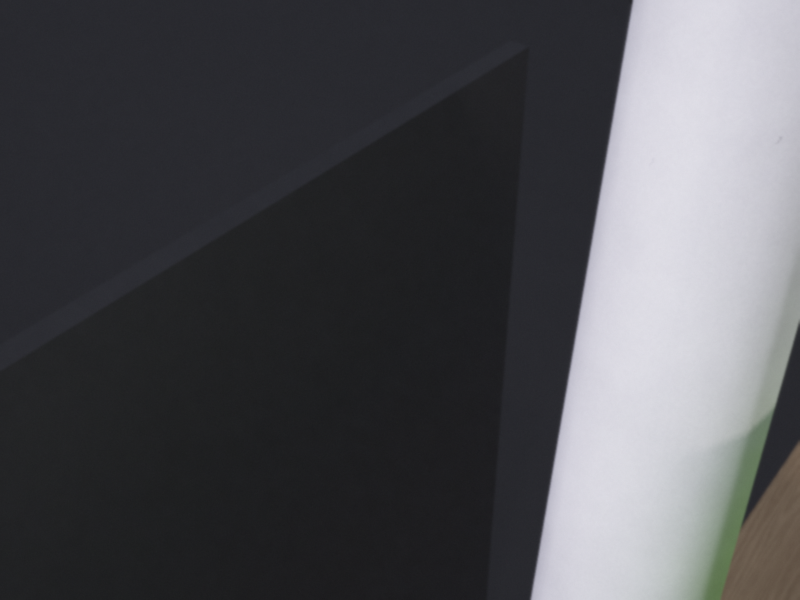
Need the farther of the point at (x=414, y=493) and the point at (x=665, y=282) from the camera.
the point at (x=414, y=493)

Taking depth into account, what's the distance between the point at (x=414, y=493) and the point at (x=680, y=575)?
34.6 in

Which lies at the greater depth: the point at (x=479, y=193) or the point at (x=219, y=503)?
the point at (x=479, y=193)

Is the point at (x=680, y=575) in excess of 20 in from the lens?
nope

In terms of distance from the camera, does the point at (x=589, y=390) exceed the point at (x=669, y=92)?
yep

need distance the point at (x=665, y=282) to the point at (x=669, y=92)
1.6 in

Measure the point at (x=589, y=390) to the point at (x=219, y=503), straight line.
25.0 in

